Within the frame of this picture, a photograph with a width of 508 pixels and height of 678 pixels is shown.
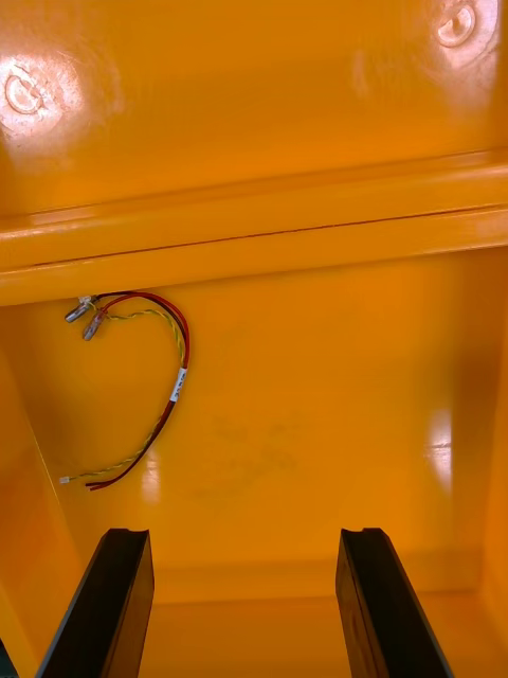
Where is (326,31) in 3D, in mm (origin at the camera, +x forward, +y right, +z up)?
(193, 38, 143)

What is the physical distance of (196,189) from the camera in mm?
219

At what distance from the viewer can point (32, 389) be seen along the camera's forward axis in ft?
0.872

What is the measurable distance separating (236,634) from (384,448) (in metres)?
0.179

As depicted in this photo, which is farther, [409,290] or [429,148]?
[409,290]

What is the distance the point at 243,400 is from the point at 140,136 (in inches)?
6.32

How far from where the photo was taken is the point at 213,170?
216mm

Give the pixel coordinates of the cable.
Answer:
(179, 385)

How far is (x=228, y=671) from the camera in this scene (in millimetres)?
285

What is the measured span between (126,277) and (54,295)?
0.107 ft

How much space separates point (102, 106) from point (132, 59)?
0.086 ft

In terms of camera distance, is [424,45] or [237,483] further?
[237,483]

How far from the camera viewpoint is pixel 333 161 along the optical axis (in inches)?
8.37

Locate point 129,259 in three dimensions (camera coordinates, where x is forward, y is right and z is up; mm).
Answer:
(169, -47, 32)

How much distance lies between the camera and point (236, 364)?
25.5cm

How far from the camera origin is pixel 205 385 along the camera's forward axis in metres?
0.261

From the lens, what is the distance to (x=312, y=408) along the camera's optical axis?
26.4 cm
